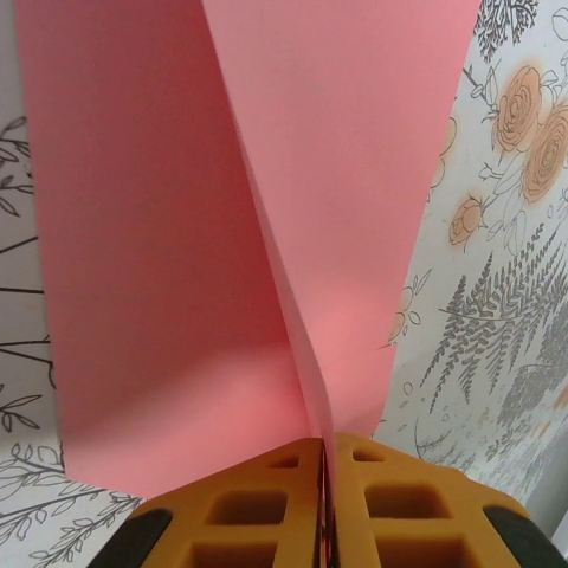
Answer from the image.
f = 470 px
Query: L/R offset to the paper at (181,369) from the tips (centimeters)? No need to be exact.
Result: left by 3 cm
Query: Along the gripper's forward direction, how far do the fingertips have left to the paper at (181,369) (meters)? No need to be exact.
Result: 0.01 m
